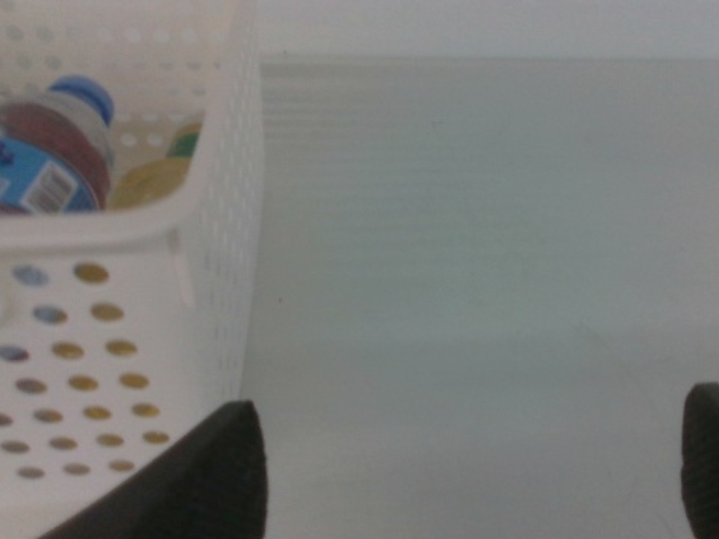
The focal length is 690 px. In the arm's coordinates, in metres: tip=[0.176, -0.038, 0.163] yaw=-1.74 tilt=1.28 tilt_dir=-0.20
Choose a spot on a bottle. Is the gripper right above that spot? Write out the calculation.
Bottle: pixel (41, 146)
Where the gripper would land: below the image
Error right in the image: about -0.178 m
Error up in the image: about 0.194 m
Image right, in the arm's axes = (cos(yaw), sin(yaw)) = (cos(-1.74), sin(-1.74)) = (-0.168, -0.986)
Image up, in the arm's axes = (-sin(yaw), cos(yaw)) = (0.986, -0.168)
Move = error right * image right + error up * image up = -0.178 * (-0.168, -0.986) + 0.194 * (0.986, -0.168) = (0.221, 0.143) m
New position = tip + move = (0.176, -0.038) + (0.221, 0.143) = (0.397, 0.105) m
Length of the move = sqrt(0.221^2 + 0.143^2) = 0.263 m
Lined up (within 0.02 m)? 0.263 >= 0.02, so no
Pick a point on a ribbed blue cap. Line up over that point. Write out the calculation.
Ribbed blue cap: pixel (79, 85)
Where the gripper would land: below the image
Error right in the image: about -0.195 m
Error up in the image: about 0.269 m
Image right, in the arm's axes = (cos(yaw), sin(yaw)) = (cos(-1.74), sin(-1.74)) = (-0.168, -0.986)
Image up, in the arm's axes = (-sin(yaw), cos(yaw)) = (0.986, -0.168)
Move = error right * image right + error up * image up = -0.195 * (-0.168, -0.986) + 0.269 * (0.986, -0.168) = (0.298, 0.147) m
New position = tip + move = (0.176, -0.038) + (0.298, 0.147) = (0.474, 0.109) m
Length of the move = sqrt(0.298^2 + 0.147^2) = 0.332 m
Lined up before moving (within 0.02 m)? 0.332 >= 0.02, so no
